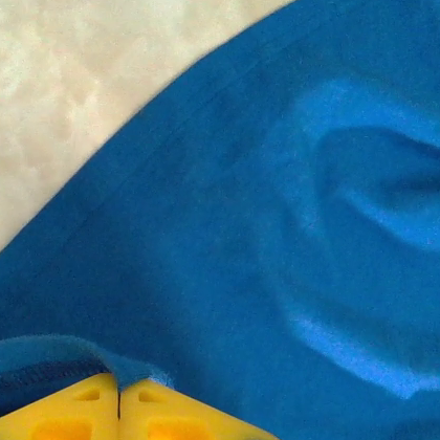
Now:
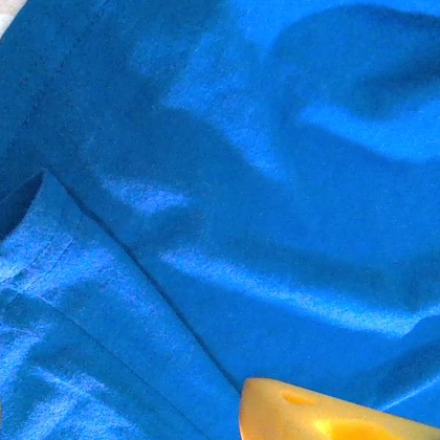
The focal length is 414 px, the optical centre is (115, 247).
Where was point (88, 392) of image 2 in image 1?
hidden
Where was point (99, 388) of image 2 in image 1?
hidden
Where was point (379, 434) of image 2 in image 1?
on the gripper
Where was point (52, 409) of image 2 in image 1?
hidden
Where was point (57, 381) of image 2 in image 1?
hidden
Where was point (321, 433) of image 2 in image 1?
on the gripper
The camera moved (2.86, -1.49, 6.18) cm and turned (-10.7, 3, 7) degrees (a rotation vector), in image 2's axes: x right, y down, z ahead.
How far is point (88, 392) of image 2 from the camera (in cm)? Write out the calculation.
In image 1: hidden, so can't triangulate
Depth ≈ 14.4 cm
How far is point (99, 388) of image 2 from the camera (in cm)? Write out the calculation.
In image 1: hidden, so can't triangulate
Depth ≈ 14.5 cm
